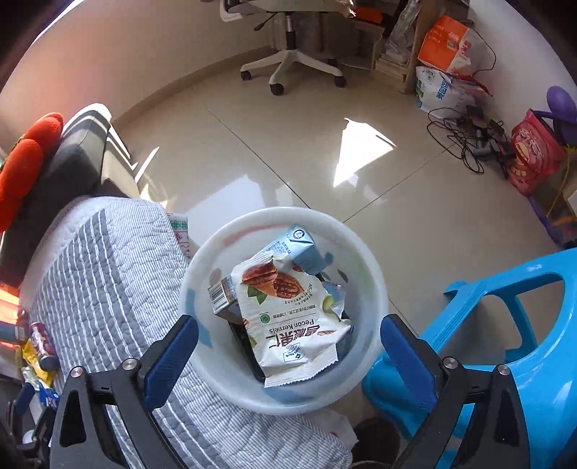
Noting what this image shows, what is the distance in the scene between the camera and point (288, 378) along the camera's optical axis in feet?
0.553

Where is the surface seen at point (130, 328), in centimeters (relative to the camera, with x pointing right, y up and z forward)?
(-19.9, -9.4, 21.4)

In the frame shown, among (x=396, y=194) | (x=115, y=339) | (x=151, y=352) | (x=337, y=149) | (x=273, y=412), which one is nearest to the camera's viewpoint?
(x=151, y=352)

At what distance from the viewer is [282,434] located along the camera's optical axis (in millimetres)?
186

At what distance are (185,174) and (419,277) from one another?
2.579 ft

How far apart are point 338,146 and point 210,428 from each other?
0.771 metres

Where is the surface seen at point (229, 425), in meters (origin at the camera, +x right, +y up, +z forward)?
(-0.062, -0.176, 0.172)

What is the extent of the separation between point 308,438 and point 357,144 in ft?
2.551

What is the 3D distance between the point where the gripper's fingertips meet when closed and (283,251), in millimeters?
85

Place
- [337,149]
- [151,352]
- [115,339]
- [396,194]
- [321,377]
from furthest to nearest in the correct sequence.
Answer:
[337,149] > [396,194] > [115,339] > [321,377] > [151,352]

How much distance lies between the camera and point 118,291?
23.3 cm

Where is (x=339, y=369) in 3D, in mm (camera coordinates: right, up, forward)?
(45, -106, 181)

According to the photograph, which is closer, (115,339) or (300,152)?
(115,339)

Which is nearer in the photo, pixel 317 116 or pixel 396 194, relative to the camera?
pixel 396 194

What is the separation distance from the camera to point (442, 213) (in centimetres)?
54.5

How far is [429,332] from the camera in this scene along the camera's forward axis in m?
0.330

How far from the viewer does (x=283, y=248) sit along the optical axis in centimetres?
20.6

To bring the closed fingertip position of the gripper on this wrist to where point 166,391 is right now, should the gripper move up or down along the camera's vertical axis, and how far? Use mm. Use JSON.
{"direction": "down", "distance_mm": 19}

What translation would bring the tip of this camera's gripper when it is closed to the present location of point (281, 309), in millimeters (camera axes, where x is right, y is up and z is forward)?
(-9, -12, 58)

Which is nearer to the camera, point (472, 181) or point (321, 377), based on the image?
point (321, 377)

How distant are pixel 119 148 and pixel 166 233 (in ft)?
2.202

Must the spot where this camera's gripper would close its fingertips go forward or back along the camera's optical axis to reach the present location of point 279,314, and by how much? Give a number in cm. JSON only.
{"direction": "forward", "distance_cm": 5.7}

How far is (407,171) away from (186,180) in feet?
2.395

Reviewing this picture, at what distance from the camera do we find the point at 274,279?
0.196 m

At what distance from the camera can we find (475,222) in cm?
52.4

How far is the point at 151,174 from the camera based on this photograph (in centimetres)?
70.5

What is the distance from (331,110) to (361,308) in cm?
84.3
